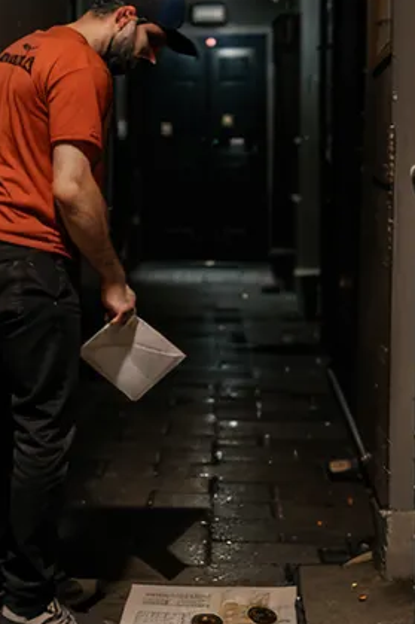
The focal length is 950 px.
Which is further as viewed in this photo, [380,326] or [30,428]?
[380,326]

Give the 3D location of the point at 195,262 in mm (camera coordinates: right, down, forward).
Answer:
(-137, -565, 10864)

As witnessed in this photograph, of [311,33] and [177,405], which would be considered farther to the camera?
[311,33]

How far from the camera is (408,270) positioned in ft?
9.75

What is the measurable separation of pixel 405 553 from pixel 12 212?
1663mm

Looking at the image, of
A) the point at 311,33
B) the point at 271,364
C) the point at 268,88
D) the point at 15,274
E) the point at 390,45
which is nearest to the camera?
the point at 15,274

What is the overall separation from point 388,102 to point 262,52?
7.71 metres

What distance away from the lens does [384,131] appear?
331 cm

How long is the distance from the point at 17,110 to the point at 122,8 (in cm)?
46

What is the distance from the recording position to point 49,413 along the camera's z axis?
264 centimetres

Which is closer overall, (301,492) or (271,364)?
(301,492)

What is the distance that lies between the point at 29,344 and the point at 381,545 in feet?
4.61

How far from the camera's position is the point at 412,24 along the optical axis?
9.39 ft

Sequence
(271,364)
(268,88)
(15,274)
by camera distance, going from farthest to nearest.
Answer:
(268,88), (271,364), (15,274)

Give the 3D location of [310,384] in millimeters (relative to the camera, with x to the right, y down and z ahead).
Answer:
(610, 429, 5697)

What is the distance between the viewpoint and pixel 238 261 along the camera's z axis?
35.9 feet

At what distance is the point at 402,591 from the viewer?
3.08 metres

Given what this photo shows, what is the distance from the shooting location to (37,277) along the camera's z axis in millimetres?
2563

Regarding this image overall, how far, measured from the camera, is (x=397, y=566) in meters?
3.15

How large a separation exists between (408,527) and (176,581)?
2.53ft

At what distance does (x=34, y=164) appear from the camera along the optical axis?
2586 mm

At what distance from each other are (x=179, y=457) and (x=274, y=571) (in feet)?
3.90

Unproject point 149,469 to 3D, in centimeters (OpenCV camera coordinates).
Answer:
(-26, 69, 423)
